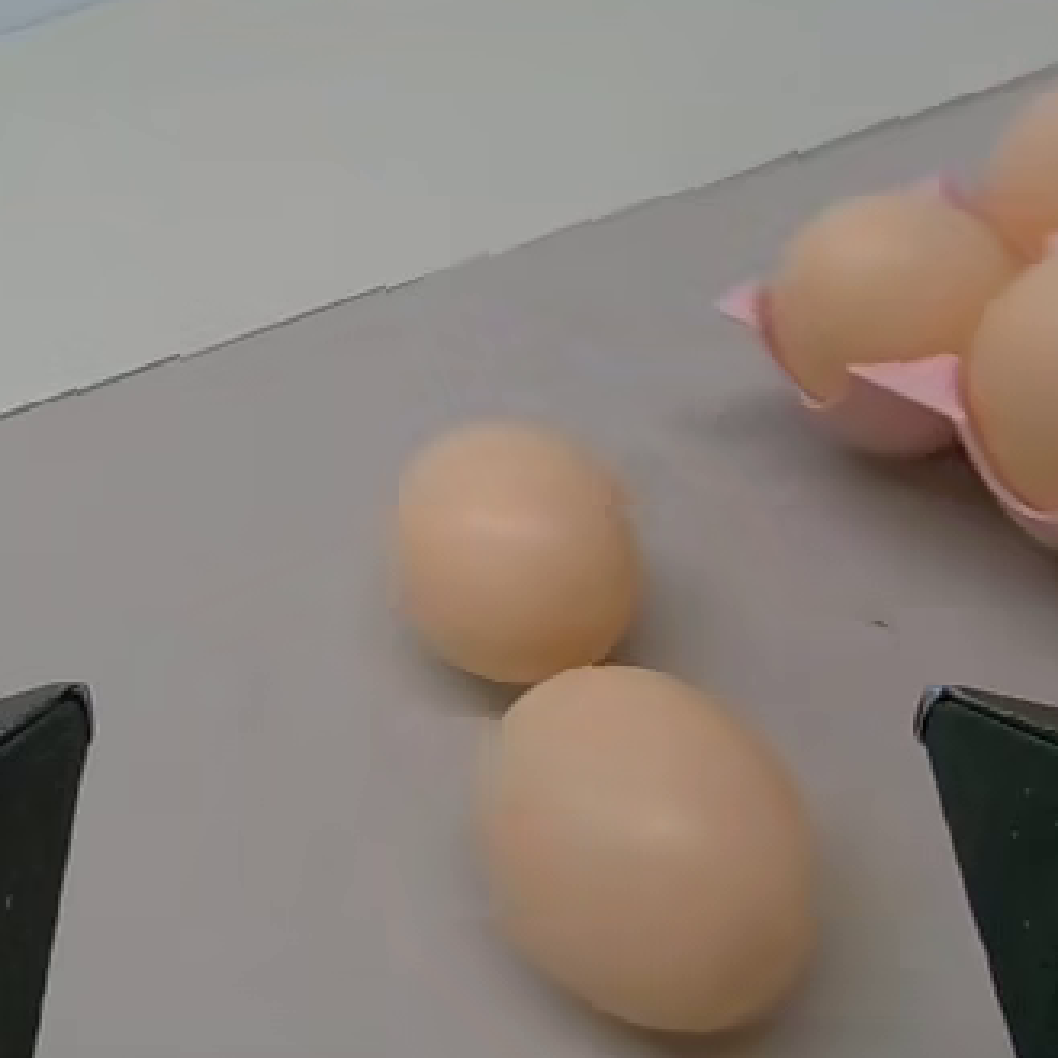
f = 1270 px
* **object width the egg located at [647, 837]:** 3.9cm
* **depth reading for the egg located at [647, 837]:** 14.2cm
